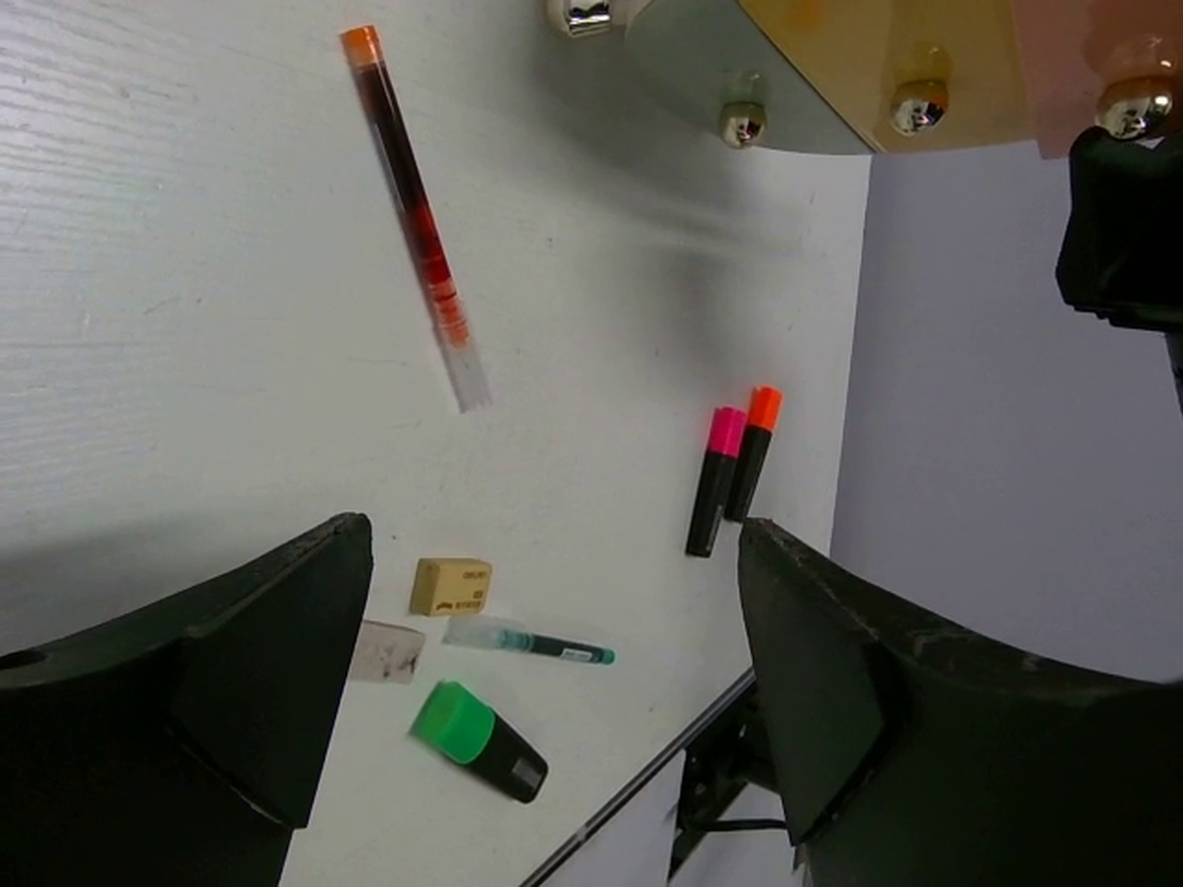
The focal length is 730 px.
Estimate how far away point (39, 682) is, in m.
0.063
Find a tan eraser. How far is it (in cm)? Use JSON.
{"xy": [450, 583], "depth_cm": 29.5}
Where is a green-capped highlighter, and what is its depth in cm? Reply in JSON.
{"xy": [457, 725], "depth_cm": 30.7}
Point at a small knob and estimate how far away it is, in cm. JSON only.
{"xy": [917, 102], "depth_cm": 29.3}
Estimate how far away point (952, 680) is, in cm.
6.6
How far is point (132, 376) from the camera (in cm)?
19.7
